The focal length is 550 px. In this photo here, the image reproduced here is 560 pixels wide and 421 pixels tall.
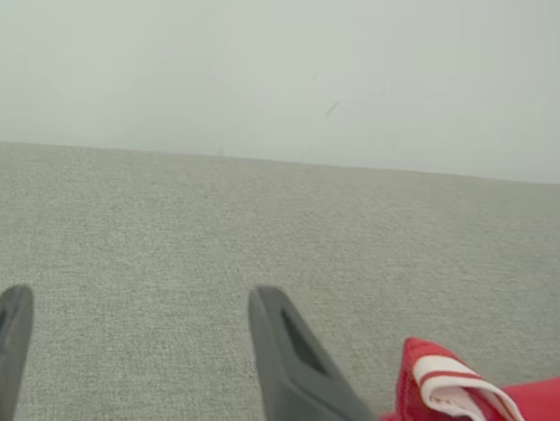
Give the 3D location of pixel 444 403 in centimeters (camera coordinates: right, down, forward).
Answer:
(5.2, 6.3, 19.2)

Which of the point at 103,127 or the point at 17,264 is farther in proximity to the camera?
the point at 103,127

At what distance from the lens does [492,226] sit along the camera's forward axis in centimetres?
45.8

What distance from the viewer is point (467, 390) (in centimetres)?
20.3

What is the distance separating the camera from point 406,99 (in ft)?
2.25

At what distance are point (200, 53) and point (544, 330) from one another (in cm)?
38.9

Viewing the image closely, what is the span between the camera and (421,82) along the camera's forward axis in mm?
680

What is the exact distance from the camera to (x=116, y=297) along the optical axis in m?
0.26

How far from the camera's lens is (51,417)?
19.6 cm

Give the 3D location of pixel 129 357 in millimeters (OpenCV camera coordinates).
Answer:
(-66, 65, 232)

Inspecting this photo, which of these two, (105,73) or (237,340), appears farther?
(105,73)

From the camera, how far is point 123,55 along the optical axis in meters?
0.54

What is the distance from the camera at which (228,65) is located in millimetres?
584

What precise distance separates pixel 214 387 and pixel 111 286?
0.249ft

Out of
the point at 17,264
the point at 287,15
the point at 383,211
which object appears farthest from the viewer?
the point at 287,15

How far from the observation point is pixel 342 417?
76 millimetres

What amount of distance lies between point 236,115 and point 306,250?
1.007 ft

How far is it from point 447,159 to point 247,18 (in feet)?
1.07

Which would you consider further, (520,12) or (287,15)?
(520,12)

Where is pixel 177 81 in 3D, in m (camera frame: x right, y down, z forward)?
(-0.107, -0.136, 0.571)

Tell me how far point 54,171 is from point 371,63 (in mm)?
399

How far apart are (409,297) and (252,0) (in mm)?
353

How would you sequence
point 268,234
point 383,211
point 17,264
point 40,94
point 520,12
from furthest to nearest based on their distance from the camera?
point 520,12, point 40,94, point 383,211, point 268,234, point 17,264
